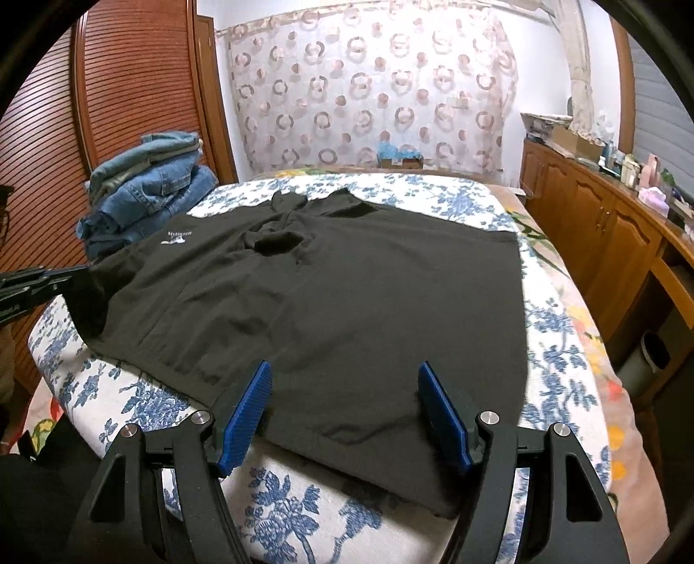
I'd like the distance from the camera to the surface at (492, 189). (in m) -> 1.153 m
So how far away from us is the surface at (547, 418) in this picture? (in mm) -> 104 mm
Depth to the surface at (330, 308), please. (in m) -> 0.175 m
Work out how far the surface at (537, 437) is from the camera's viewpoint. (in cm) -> 6.3 cm
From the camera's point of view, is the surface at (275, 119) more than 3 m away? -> no
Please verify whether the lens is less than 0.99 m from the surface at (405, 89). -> no
